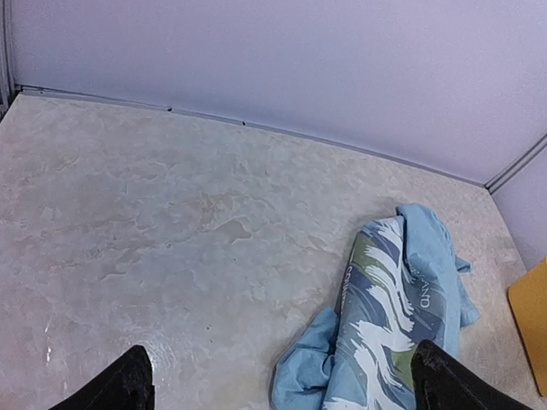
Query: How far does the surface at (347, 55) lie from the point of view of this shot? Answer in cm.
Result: Around 43.8 centimeters
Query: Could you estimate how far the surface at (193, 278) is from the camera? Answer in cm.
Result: Around 31.4 centimeters
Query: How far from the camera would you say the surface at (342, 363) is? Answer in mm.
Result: Around 279 millimeters
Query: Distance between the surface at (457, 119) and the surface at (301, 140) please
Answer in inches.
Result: Around 14.1 inches
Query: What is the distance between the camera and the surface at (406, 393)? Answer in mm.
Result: Around 320 millimeters
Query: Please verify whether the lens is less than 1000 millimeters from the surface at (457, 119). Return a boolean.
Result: True
